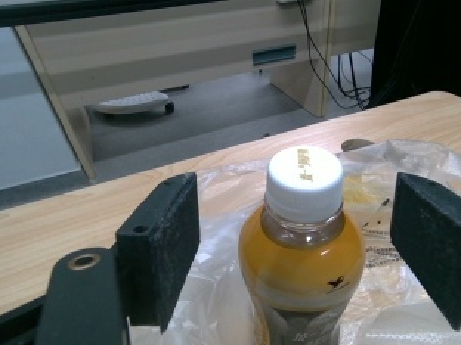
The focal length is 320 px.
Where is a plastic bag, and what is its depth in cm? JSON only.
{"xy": [390, 333], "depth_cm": 13.6}
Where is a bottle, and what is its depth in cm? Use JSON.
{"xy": [302, 244], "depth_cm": 12.9}
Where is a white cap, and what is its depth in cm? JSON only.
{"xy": [303, 186], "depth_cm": 11.6}
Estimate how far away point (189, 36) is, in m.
1.249
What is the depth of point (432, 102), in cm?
53.5
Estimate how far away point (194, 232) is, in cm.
10.1
